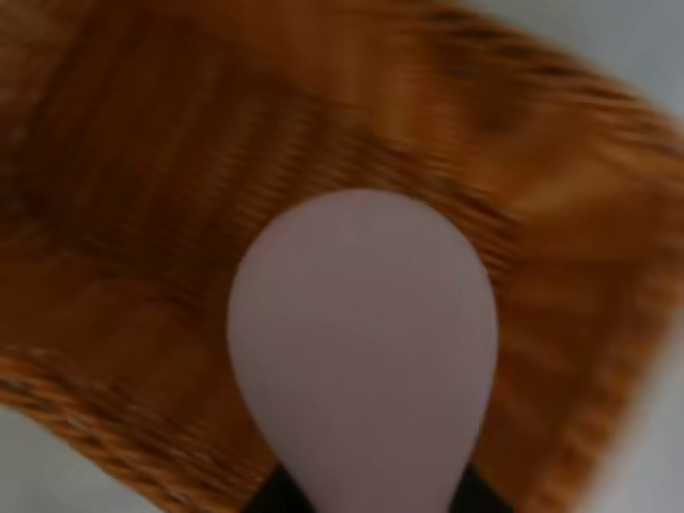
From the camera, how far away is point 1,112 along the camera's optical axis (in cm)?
30.6

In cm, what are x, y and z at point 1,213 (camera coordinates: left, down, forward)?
(15.7, -2.0, 30.2)

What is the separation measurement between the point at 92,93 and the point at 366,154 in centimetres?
13.1

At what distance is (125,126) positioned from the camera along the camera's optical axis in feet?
1.009

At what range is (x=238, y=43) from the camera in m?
0.300

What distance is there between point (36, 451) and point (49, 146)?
0.145 metres

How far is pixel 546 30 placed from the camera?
0.991 feet

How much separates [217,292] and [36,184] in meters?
0.100

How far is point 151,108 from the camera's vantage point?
12.07 inches

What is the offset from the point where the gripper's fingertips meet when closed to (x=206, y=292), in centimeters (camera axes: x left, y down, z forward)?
(6.7, -1.4, 18.5)

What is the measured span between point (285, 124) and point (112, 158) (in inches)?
3.28

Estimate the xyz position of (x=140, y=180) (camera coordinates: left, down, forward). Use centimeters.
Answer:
(9.6, -3.6, 30.8)

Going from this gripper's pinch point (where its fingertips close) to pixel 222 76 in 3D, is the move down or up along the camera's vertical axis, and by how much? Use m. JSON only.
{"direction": "up", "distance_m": 0.114}

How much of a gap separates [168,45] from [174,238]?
3.54 inches

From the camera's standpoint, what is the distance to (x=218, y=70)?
30.4 centimetres

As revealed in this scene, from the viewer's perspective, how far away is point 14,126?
1.011ft

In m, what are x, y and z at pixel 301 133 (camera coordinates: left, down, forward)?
(0.020, -0.058, 0.303)

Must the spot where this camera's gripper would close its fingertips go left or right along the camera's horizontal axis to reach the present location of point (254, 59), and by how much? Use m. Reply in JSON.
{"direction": "left", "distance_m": 0.044}

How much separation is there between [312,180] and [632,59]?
15.6cm

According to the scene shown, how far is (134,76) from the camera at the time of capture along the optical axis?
1.005ft

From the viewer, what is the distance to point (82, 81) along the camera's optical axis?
308mm

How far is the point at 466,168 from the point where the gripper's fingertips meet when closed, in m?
0.191
